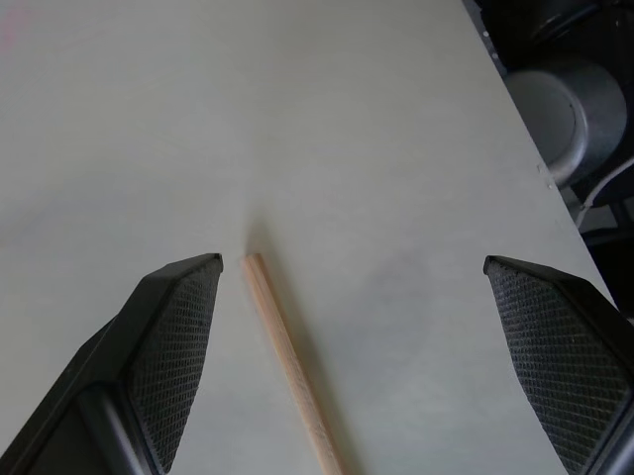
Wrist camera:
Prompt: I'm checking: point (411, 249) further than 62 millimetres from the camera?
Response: Yes

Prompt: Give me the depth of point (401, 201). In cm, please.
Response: 14.3 centimetres

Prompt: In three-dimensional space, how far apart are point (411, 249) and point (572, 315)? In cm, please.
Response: 7.5 centimetres

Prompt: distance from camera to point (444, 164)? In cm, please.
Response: 14.5 centimetres

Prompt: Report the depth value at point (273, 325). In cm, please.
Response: 13.8 centimetres

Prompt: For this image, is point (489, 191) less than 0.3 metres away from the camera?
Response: Yes

